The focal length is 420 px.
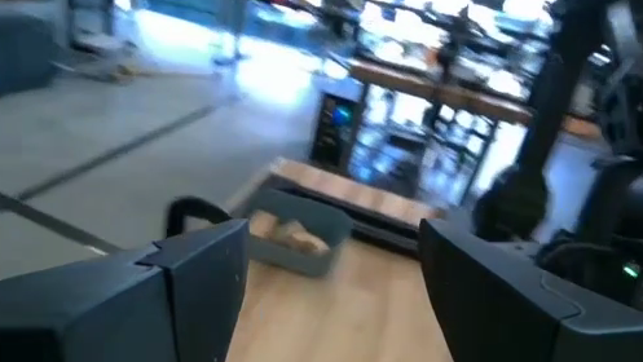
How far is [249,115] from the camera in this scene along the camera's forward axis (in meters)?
3.444

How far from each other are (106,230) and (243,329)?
1627 mm

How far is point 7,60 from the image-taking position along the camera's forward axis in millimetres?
2768

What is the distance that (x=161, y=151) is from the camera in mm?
2607

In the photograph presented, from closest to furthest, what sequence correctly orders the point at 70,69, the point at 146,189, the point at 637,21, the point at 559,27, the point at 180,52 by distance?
1. the point at 637,21
2. the point at 559,27
3. the point at 146,189
4. the point at 70,69
5. the point at 180,52

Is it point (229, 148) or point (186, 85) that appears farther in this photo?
point (186, 85)

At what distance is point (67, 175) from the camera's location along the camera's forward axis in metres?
2.172

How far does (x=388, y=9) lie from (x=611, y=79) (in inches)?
144.08

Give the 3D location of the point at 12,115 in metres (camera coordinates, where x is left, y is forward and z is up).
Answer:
(2.049, 2.618, 0.431)

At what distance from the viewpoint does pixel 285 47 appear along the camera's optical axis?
4555 millimetres

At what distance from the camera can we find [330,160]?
276.2cm

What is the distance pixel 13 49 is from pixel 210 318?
359.1 cm

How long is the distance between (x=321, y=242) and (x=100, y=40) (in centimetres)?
422.0

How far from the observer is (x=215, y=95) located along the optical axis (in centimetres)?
372.8

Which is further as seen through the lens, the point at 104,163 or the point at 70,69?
the point at 70,69

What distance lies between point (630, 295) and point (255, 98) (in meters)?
3.692

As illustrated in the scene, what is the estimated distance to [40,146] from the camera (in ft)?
7.770

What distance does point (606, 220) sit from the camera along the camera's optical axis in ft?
1.107

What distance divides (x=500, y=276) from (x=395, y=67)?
201.6 cm

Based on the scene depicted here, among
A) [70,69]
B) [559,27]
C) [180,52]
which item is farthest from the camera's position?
[180,52]

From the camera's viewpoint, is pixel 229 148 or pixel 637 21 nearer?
pixel 637 21

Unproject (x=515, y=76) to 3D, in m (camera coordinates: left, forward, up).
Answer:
(-0.938, 2.071, 0.507)

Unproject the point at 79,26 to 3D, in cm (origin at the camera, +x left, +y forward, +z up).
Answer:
(238.6, 391.2, 152.3)
